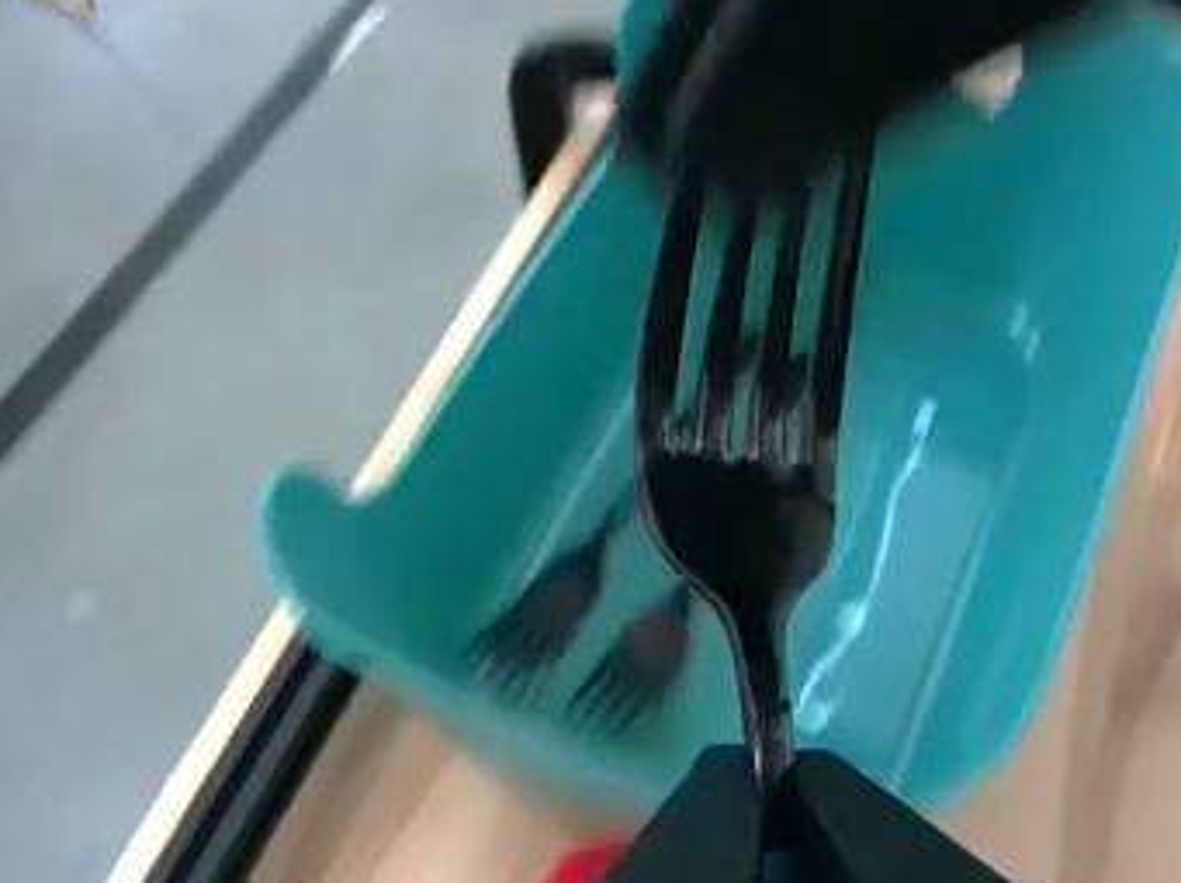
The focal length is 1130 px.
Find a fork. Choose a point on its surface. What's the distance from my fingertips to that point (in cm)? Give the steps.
Where the fingertips would meet: at (775, 795), depth ≈ 11.0 cm
Fork: at (735, 462), depth ≈ 11.4 cm
Forward = object depth − fingertip depth = 11.4 − 11.0 = 0.4 cm
Right of the fingertips ≈ -0.4 cm
Down from the fingertips ≈ -3.3 cm
Straight-line distance = √(forward² + right² + down²) = √(0.4² + (-0.4)² + (-3.3)²) = 3.3 cm
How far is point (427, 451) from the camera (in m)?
0.33
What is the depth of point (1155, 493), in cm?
38.8
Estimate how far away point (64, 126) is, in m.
1.85
